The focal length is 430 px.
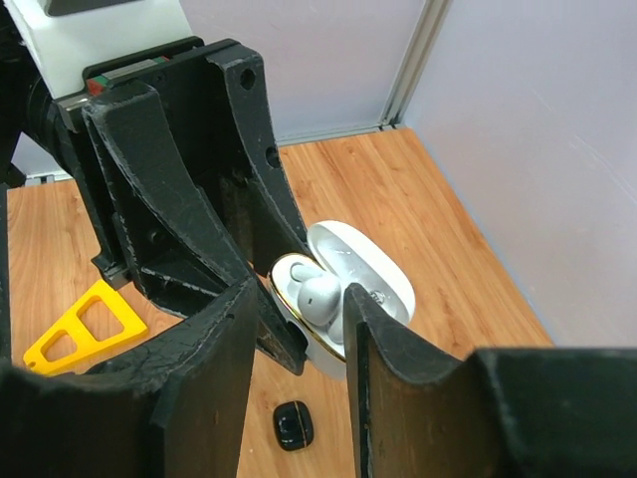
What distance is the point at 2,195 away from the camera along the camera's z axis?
0.622 metres

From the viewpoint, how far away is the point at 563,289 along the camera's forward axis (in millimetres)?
612

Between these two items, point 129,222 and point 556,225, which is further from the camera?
point 556,225

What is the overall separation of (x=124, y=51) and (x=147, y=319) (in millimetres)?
468

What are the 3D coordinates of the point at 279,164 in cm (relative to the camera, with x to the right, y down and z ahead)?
(-1.7, -3.1, 18.0)

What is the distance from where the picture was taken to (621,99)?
19.06 inches

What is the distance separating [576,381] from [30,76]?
0.761 feet

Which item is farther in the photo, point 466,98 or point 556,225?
point 466,98

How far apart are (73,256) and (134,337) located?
15.6cm

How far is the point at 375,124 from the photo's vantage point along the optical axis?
0.895 meters

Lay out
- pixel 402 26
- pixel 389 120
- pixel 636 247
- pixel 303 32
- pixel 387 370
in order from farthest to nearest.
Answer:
pixel 389 120
pixel 402 26
pixel 303 32
pixel 636 247
pixel 387 370

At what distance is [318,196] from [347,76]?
9.43 inches

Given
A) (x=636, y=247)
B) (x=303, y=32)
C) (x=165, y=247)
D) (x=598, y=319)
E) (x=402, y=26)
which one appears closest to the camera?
(x=165, y=247)

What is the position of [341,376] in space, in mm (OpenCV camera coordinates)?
(9, 52, 162)

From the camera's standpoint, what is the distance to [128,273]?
0.189 m

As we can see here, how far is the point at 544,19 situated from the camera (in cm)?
55.0

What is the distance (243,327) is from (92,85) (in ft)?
0.301

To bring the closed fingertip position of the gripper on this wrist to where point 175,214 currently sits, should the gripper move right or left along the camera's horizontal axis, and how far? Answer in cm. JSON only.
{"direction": "left", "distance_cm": 4.3}

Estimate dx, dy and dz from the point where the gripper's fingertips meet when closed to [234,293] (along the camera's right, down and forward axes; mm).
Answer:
(-19, -1, -19)

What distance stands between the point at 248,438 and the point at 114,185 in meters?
0.433

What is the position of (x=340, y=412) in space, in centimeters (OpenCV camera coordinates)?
(2.8, 21.7, 53.4)

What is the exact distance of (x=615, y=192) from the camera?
20.27 inches

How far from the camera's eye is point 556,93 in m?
0.556

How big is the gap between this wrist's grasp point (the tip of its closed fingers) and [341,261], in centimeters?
2.4

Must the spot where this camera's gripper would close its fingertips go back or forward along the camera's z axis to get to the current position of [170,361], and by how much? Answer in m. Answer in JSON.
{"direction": "back", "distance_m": 0.071}

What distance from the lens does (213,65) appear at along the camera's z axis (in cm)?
15.4

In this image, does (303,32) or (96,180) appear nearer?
(96,180)
